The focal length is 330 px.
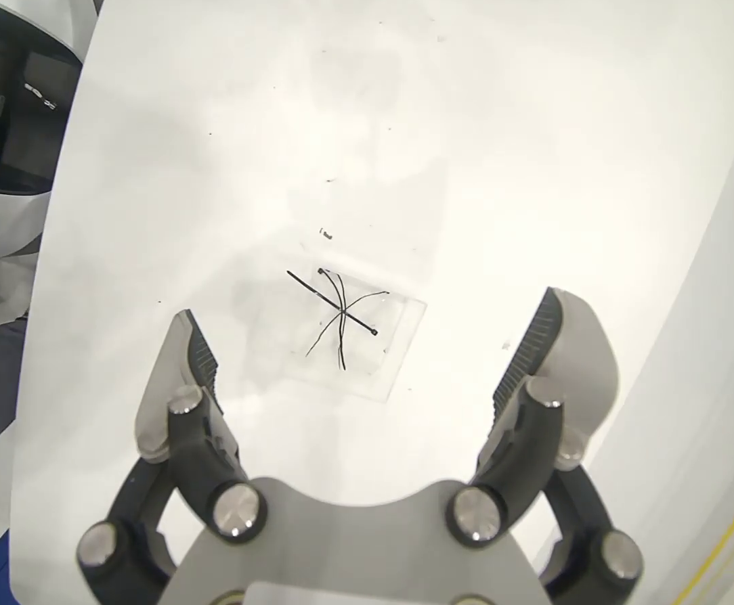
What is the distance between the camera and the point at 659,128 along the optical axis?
0.30 meters

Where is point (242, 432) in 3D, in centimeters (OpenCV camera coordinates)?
(-11.1, 12.0, 28.9)

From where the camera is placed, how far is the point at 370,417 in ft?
1.02

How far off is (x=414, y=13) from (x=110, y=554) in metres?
0.34

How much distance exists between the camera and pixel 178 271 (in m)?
0.24

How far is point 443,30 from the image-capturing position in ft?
0.79

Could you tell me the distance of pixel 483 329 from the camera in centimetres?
31.1

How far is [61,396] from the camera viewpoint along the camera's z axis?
9.78 inches

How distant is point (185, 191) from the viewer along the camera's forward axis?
0.23 meters

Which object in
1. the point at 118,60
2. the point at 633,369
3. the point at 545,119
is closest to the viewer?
the point at 118,60

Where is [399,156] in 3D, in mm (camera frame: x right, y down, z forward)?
(29, -118, 258)

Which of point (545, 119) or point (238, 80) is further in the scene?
point (545, 119)

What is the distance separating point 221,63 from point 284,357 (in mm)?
234

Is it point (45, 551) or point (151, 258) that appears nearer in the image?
point (151, 258)

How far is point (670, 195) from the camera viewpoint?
0.32 metres

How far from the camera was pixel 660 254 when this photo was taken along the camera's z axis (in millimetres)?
330

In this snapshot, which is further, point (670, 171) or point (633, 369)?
point (633, 369)

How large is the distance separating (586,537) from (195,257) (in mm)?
267

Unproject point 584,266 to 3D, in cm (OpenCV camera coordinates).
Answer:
(21.1, -3.5, 31.6)

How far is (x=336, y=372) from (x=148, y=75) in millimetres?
276

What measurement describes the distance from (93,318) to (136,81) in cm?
18.4

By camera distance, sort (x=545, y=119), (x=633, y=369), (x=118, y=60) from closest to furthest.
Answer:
(x=118, y=60), (x=545, y=119), (x=633, y=369)

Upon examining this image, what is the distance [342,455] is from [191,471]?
27.3 cm
